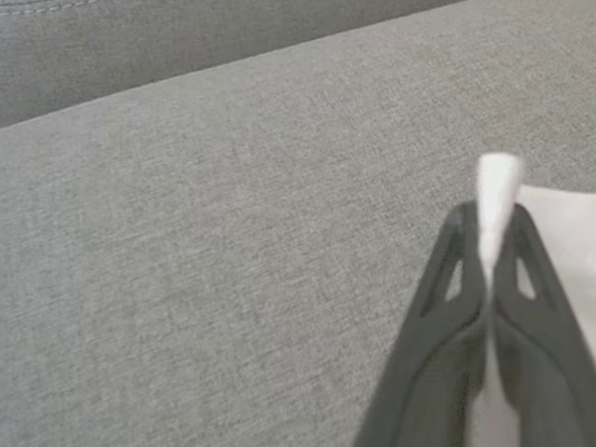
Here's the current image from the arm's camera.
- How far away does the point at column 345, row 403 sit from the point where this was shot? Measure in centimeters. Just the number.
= 17.3
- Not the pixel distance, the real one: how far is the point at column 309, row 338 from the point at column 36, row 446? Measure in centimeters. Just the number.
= 7.3
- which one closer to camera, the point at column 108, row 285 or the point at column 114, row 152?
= point at column 108, row 285
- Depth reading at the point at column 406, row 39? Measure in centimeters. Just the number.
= 26.8
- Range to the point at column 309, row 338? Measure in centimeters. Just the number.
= 18.5
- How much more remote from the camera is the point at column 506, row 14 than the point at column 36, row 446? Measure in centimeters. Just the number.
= 7.5
